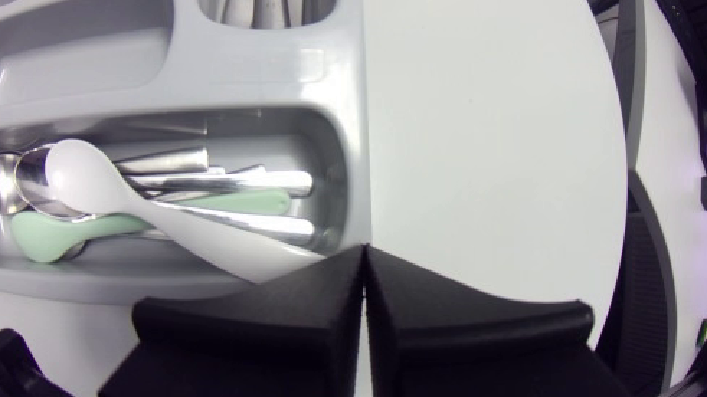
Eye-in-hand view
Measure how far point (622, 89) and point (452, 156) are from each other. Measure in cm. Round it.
40 centimeters
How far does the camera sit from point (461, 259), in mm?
169 millimeters
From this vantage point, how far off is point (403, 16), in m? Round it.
0.16 meters
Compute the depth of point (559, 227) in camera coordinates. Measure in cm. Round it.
19 centimeters
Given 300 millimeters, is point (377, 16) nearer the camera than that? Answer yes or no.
yes
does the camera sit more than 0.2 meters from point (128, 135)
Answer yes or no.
no
